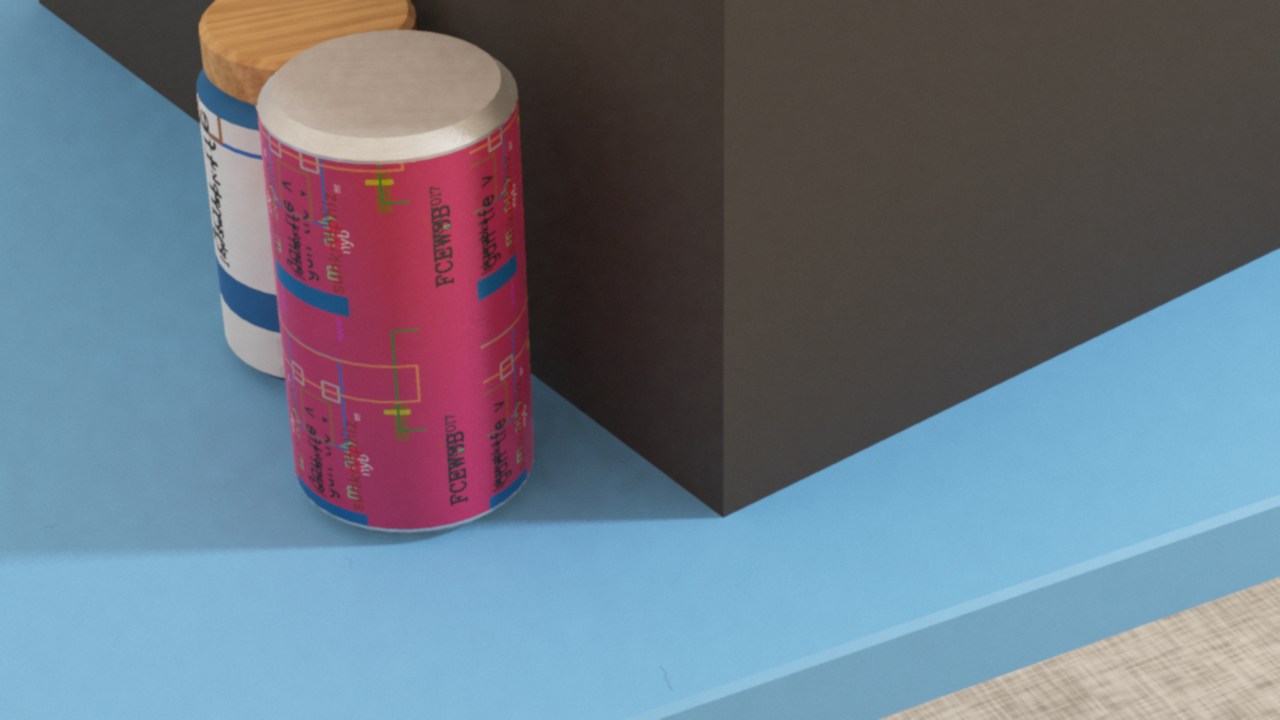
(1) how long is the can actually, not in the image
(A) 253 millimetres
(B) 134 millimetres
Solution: B
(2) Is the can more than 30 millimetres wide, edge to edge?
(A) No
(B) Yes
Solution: B
